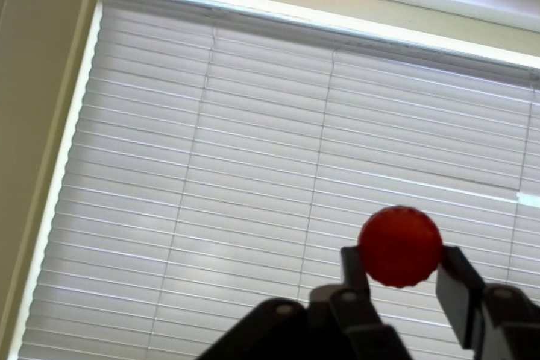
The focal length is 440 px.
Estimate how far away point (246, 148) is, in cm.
68.5
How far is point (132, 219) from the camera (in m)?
0.663
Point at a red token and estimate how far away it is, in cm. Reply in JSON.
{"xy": [399, 237], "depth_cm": 15.8}
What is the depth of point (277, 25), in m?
0.702
